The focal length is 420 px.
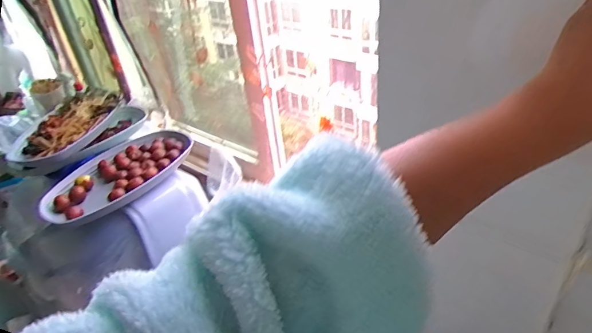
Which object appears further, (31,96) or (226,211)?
(31,96)

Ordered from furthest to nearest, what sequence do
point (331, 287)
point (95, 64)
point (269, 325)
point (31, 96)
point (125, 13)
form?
point (31, 96), point (95, 64), point (125, 13), point (331, 287), point (269, 325)

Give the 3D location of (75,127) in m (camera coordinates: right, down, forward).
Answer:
(-0.441, -0.078, 0.831)

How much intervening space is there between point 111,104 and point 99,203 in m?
0.293

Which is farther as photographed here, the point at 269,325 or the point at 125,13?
the point at 125,13

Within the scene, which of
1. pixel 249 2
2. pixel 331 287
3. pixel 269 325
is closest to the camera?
pixel 269 325

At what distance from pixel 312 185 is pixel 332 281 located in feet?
0.192

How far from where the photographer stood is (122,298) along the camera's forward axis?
220mm

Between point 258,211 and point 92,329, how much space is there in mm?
105

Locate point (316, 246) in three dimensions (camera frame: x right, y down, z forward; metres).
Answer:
(0.011, 0.045, 0.233)

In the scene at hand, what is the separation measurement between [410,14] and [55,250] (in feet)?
2.786

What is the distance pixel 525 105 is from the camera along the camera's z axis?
27.8 cm

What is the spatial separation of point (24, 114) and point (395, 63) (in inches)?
53.23

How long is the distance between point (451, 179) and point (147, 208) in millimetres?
629

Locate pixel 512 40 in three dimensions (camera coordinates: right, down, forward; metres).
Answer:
(0.262, -0.153, 0.504)

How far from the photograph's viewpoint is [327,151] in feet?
0.846

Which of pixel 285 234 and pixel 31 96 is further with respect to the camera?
pixel 31 96

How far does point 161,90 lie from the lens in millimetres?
1111

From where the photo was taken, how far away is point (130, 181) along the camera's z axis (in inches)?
29.24

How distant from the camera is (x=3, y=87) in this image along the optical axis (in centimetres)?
140.3

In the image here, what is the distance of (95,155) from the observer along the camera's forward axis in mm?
836

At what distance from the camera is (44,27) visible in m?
1.130

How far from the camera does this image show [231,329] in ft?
0.743
